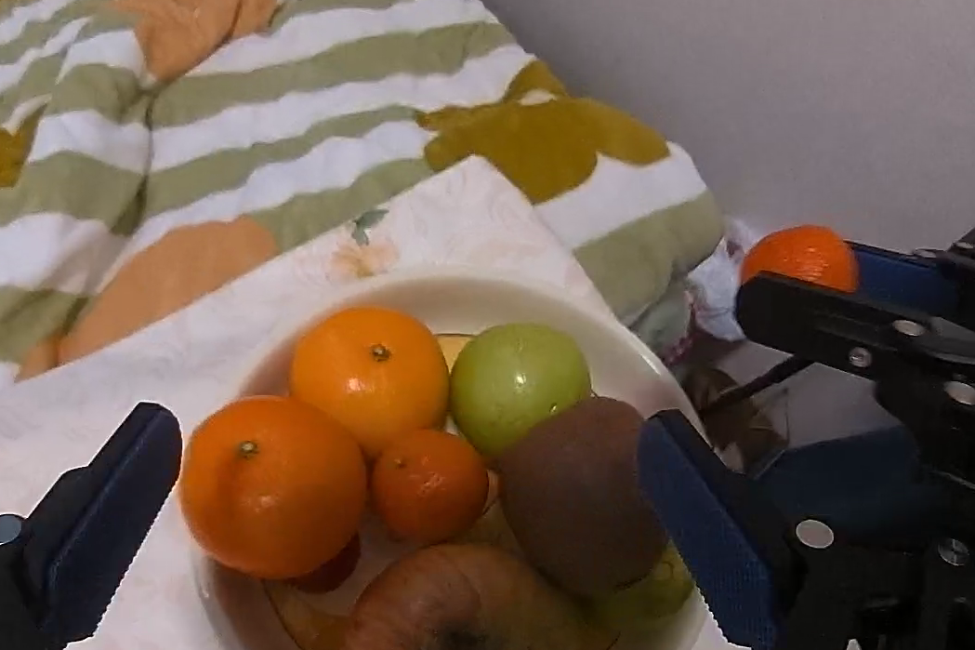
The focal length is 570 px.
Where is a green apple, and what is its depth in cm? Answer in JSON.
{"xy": [516, 376], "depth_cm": 19.3}
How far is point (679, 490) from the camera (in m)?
0.089
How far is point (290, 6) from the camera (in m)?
0.711
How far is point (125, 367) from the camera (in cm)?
23.6
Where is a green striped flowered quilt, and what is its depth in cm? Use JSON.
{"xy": [35, 152], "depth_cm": 44.5}
